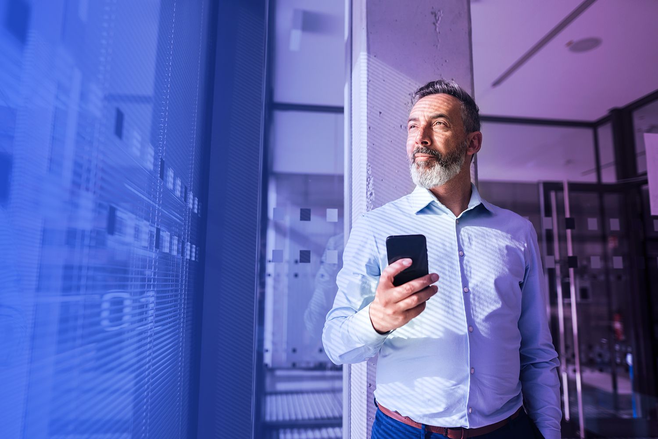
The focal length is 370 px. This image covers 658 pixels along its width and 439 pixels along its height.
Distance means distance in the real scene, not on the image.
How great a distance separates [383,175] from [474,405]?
956mm

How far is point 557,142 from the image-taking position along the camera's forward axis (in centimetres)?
379

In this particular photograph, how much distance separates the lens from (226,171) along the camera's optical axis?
167cm

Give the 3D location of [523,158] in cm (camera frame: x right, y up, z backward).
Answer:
(196, 61, -372)

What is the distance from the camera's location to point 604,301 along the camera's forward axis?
11.4 feet

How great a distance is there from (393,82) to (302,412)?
1.64 meters

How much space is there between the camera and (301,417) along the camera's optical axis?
1.79 meters

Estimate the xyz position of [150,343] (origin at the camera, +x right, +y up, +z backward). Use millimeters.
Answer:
(-503, -348, -1038)

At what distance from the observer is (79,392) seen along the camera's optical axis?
2.17 feet

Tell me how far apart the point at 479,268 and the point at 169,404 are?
3.76 ft

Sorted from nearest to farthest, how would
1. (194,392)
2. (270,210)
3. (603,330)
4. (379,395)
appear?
1. (379,395)
2. (194,392)
3. (270,210)
4. (603,330)

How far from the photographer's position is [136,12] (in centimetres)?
91

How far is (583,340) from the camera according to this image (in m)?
3.62

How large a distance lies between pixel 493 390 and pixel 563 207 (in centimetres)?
281

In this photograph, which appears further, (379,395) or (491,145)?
(491,145)

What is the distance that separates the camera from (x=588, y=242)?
10.7 feet

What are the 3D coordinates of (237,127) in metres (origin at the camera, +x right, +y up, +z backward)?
(-0.42, 0.43, -1.72)

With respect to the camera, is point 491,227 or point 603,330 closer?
point 491,227

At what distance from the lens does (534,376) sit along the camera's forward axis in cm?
127

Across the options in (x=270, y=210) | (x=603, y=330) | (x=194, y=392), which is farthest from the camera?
(x=603, y=330)

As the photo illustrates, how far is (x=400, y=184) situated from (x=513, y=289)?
643 millimetres

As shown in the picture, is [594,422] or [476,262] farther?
[594,422]

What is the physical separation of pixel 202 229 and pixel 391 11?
1350mm
